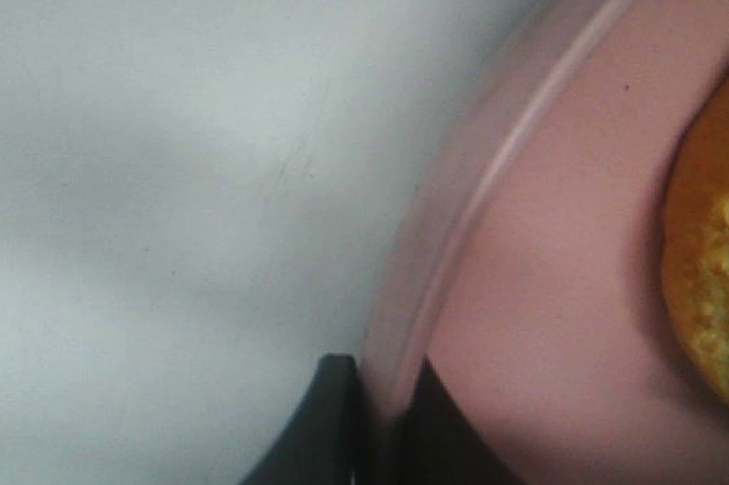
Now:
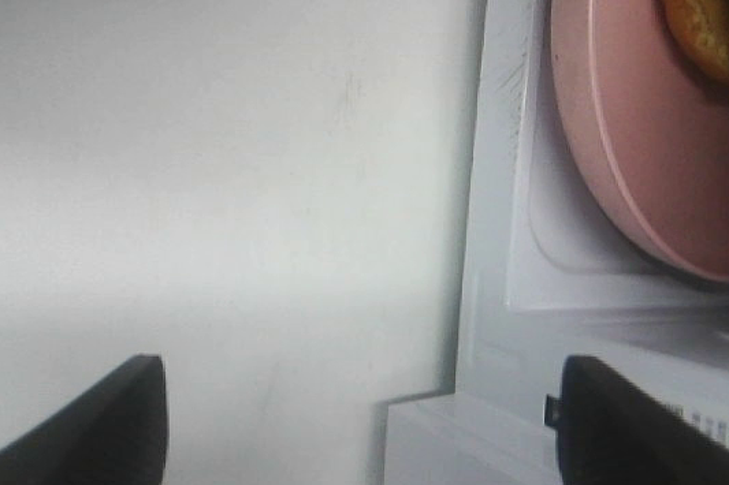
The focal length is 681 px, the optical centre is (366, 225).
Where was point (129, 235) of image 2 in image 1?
out of view
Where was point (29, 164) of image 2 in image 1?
out of view
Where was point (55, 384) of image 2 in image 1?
out of view
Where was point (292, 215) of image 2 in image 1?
[122, 312]
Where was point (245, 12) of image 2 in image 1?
[160, 3]
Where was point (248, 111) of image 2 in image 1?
[107, 147]
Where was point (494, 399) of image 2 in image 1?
out of view
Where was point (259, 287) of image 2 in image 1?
[26, 396]
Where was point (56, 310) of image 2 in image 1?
out of view
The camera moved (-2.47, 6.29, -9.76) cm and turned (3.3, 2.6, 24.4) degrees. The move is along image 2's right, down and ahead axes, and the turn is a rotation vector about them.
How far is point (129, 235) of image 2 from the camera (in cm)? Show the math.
In image 1: out of view, so can't triangulate
Depth: about 24.1 cm
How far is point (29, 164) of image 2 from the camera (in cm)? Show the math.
In image 1: out of view, so can't triangulate
Depth: about 22.3 cm
